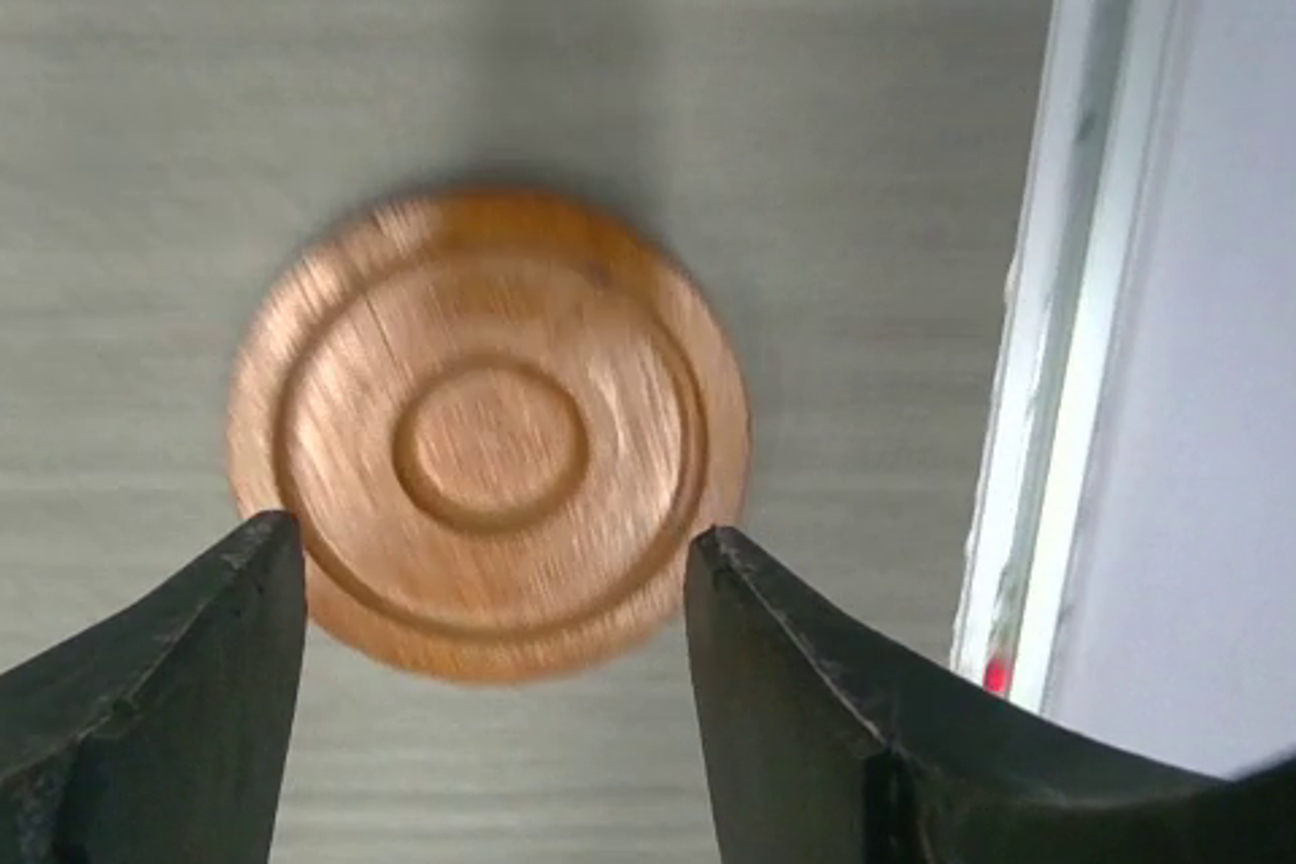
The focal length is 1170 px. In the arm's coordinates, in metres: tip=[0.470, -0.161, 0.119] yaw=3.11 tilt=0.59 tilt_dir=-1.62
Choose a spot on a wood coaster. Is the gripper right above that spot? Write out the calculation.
Wood coaster: pixel (484, 409)
Going straight down, the gripper lands at: (491, 363)
Error right in the image ≈ -0.001 m
Error up in the image ≈ -0.010 m
Image right, in the arm's axes = (cos(yaw), sin(yaw)) = (cos(3.11), sin(3.11)) = (-1.000, 0.032)
Image up, in the arm's axes = (-sin(yaw), cos(yaw)) = (-0.032, -1.000)
Move = error right * image right + error up * image up = -0.001 * (-1.000, 0.032) + (-0.010) * (-0.032, -1.000) = (0.001, 0.010) m
Goal = tip + move = (0.470, -0.161) + (0.001, 0.010) = (0.471, -0.151) m
Length of the move = sqrt(0.001^2 + 0.010^2) = 0.010 m
Lined up (within 0.02 m)? 0.010 < 0.02, so yes
